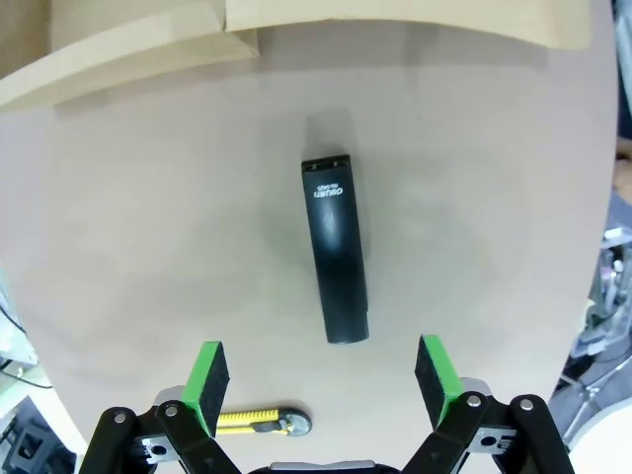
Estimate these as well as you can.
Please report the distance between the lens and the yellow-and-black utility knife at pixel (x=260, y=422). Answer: around 31.0 cm
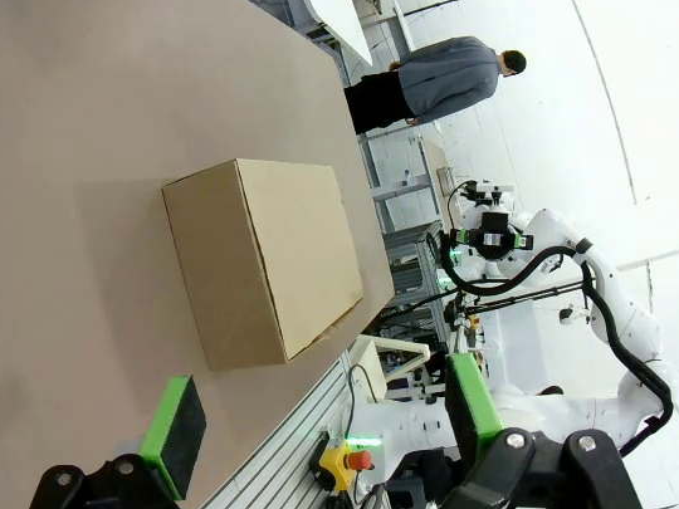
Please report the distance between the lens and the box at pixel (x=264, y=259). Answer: around 39.7 cm
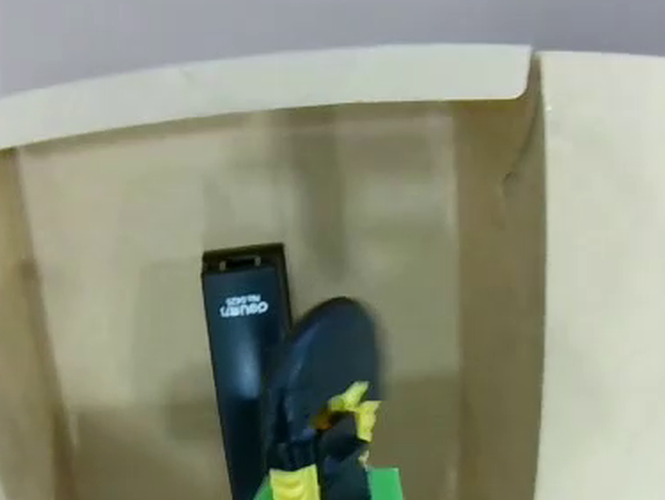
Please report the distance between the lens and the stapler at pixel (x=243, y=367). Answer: around 22.0 cm
